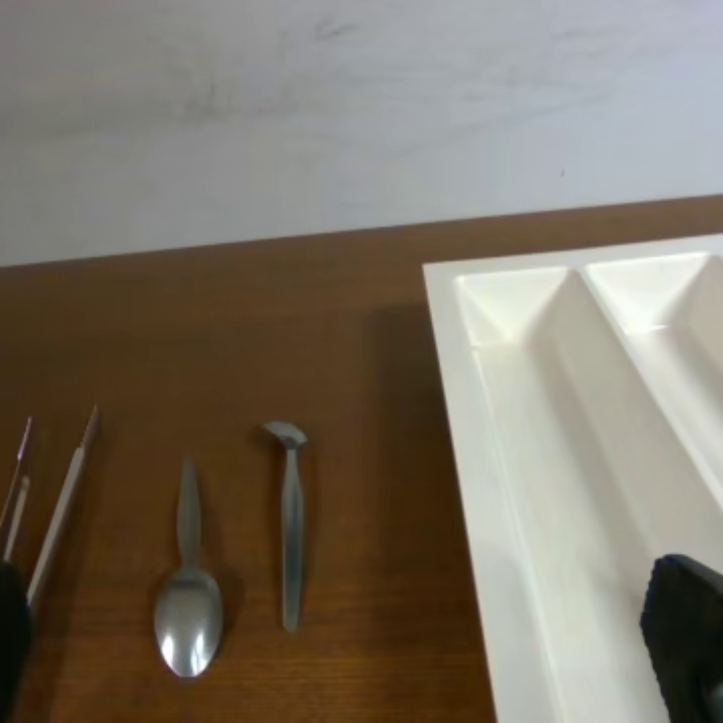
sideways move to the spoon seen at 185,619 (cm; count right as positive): -6
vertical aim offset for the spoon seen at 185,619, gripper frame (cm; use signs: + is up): -13
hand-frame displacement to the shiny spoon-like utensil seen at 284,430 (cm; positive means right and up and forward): [-3, -13, +25]
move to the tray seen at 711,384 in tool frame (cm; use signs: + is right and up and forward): [+21, -10, +26]
